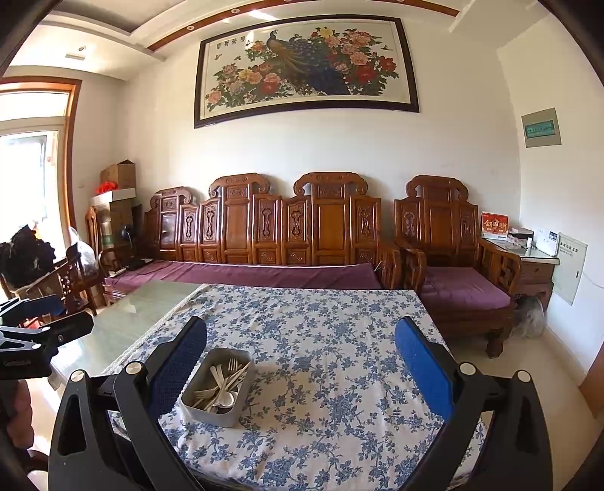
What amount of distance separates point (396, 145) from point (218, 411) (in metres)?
1.78

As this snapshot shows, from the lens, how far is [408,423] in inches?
13.77

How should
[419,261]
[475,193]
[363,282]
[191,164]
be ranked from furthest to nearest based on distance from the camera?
[191,164] > [475,193] > [363,282] > [419,261]

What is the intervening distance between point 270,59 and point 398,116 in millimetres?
1122

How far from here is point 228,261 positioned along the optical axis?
1.76 metres

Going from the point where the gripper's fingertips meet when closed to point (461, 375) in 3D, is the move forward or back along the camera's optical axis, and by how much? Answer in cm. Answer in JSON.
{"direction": "back", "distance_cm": 6.7}

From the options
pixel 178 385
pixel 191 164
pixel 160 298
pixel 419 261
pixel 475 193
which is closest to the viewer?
pixel 178 385

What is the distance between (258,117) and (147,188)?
4.276ft

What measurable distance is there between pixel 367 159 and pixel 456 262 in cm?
100.4

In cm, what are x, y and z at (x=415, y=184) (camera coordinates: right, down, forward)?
(82.1, -50.6, 146.7)

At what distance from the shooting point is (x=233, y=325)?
75.2 centimetres

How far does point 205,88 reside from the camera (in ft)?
5.00

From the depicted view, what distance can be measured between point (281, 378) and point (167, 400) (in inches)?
20.33

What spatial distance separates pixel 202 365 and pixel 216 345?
0.16m

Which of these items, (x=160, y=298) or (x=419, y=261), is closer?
(x=160, y=298)

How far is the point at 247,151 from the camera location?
1.66m

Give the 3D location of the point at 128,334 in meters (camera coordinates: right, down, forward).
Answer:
(-0.627, 0.290, 0.641)

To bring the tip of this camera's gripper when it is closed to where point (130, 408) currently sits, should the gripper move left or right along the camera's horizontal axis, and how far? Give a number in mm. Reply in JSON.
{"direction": "left", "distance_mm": 54}

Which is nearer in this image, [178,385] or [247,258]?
[178,385]

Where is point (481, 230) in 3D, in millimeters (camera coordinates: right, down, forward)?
(1408, -187, 1408)

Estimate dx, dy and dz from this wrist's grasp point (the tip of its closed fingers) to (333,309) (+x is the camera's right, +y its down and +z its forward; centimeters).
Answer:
(12.0, 16.5, 70.9)

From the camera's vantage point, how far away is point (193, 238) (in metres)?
1.82

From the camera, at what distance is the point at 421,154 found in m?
1.43

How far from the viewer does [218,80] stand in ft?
4.88

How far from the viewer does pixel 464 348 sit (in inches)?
44.53

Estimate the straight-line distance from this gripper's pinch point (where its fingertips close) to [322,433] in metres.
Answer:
0.39
